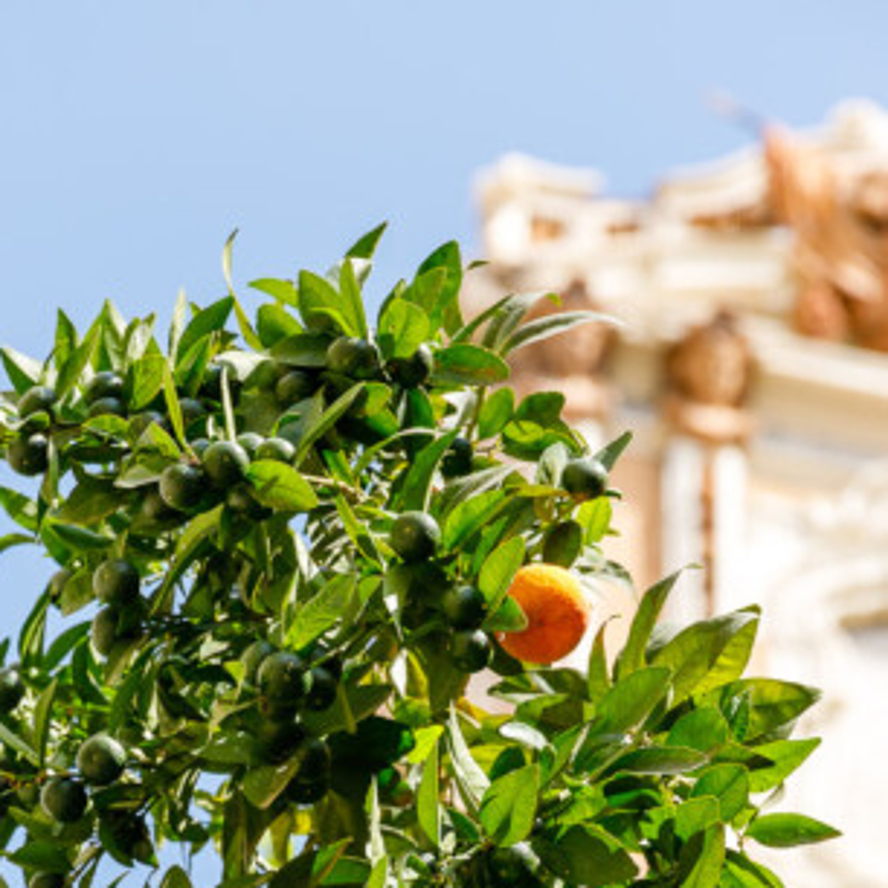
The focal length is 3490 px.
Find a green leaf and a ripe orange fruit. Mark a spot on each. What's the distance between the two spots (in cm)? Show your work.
Green leaf: pixel (552, 329), depth: about 233.4 cm
Ripe orange fruit: pixel (547, 613), depth: about 227.3 cm
Difference across the image: about 19.3 cm
Depth difference = 233.4 - 227.3 = 6.1 cm
Distance = sqrt(difference across the image^2 + depth difference^2) = sqrt(19.3^2 + 6.1^2) = 20.2 cm
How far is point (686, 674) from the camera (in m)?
2.226
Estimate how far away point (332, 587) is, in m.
2.132
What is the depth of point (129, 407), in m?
2.310
